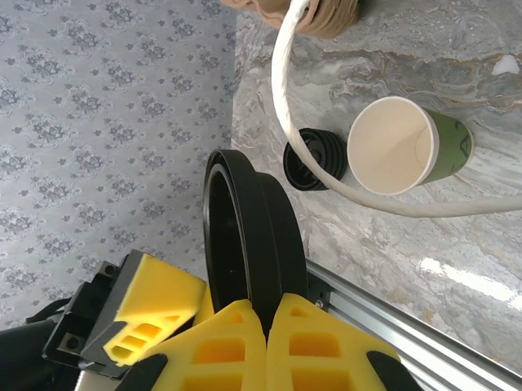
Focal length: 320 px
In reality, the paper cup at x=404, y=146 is 0.108 metres wide.
